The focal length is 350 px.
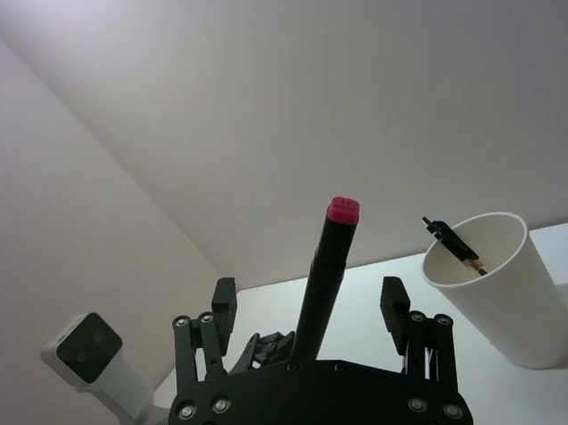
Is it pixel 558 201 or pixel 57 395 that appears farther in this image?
pixel 57 395

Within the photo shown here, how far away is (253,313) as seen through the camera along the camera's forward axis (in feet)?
2.719

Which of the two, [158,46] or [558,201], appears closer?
[558,201]

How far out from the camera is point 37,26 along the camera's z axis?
0.762 meters

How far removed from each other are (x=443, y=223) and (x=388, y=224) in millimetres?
234

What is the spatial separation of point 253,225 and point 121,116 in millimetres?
394

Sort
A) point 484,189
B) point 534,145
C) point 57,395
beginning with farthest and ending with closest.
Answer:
1. point 57,395
2. point 484,189
3. point 534,145

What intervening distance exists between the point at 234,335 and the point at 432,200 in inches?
21.32

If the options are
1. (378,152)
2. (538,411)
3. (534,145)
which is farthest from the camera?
(378,152)

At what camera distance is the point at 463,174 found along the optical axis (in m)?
0.434

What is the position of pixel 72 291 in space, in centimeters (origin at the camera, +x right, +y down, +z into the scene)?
(-48.6, 18.1, 80.5)

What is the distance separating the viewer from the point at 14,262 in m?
0.754

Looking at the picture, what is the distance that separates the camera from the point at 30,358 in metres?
0.725

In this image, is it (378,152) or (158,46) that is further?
(158,46)

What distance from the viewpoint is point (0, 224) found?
0.757 metres

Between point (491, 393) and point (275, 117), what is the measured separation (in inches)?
17.22

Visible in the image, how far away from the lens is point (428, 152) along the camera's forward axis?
44.2cm

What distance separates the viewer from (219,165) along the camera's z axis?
713 mm

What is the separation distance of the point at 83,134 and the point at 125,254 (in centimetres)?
33.7

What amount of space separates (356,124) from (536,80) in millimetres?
204

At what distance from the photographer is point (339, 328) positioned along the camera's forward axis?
0.536 meters

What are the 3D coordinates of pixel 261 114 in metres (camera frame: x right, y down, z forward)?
(-0.036, -0.157, 0.560)

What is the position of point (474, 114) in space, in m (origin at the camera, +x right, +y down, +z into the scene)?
(0.210, -0.109, 0.383)
